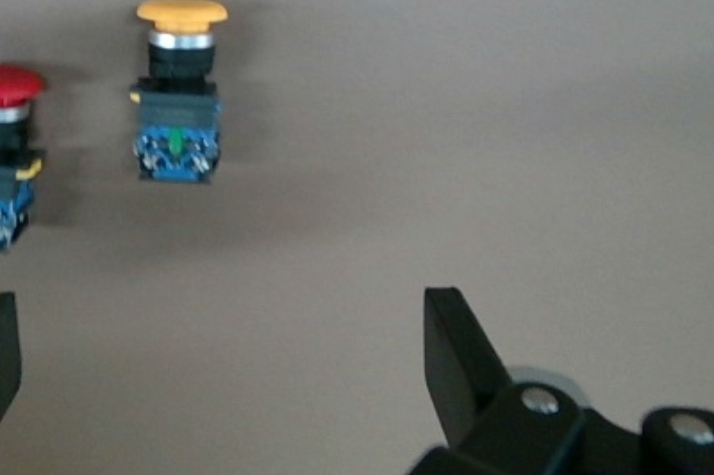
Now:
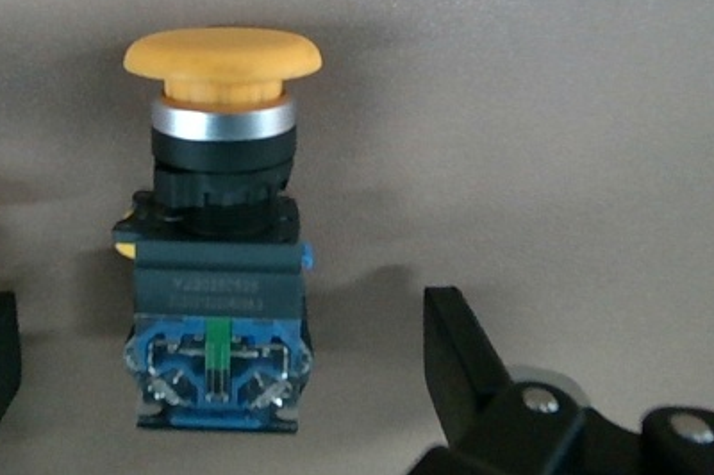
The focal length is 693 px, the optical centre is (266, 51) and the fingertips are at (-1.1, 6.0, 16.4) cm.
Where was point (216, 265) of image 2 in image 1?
[176, 104]
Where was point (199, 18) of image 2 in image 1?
out of view
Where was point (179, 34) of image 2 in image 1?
[162, 0]
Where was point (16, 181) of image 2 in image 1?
[81, 72]
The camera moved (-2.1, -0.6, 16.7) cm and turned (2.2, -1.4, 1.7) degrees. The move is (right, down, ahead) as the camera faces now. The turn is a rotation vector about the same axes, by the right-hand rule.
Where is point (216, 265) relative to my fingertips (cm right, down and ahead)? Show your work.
Match in image 1: (176, 104)
Lens distortion: small
Corrected for the turn = (176, 104) rotated by (-2.2, 1.4, -1.7) degrees = (195, 133)
Disparity in y = 133 - 265 = -132 px
Pixels from centre = 133 - 51 = 82 px
Depth = (focal length × move down - pixels from centre × move ahead) / disparity = (693 × (-0.6) - 82 × 16.7) / (-132) = (-415.8 - 1369.4) / (-132) = -1785.2 / (-132) = 13.5 cm
Right of the camera = (x - centre x) × depth / focal length = (216 - 266) × 13.5 / 693 = -1.0 cm
Down from the camera = (y - centre y) × depth / focal length = (265 - 51) × 13.5 / 693 = 4.2 cm
Offset = (right, down, depth) - fingertips = (-1.0, 4.2, 13.5) - (-1.1, 6.0, 16.4) = (0.1, -1.8, -2.9) cm
Between the fingers? no
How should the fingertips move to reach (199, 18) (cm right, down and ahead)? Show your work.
Match in image 1: out of view, so can't triangulate
Depth ≈ 15.7 cm
Right of the camera = (x - centre x) × depth / focal length = (199 - 266) × 15.7 / 693 = -1.5 cm
Down from the camera = (y - centre y) × depth / focal length = (18 - 51) × 15.7 / 693 = -0.7 cm
Offset = (right, down, depth) - fingertips = (-1.5, -0.7, 15.7) - (-1.1, 6.0, 16.4) = (-0.4, -6.7, -0.7) cm
Between the fingers? no
